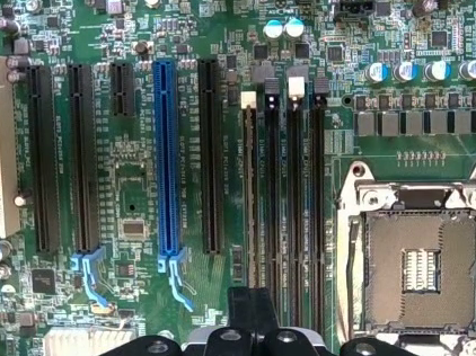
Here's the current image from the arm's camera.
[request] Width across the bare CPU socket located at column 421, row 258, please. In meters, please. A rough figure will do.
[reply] 0.05 meters
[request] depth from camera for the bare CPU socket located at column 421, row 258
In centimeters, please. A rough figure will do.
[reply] 20 centimeters
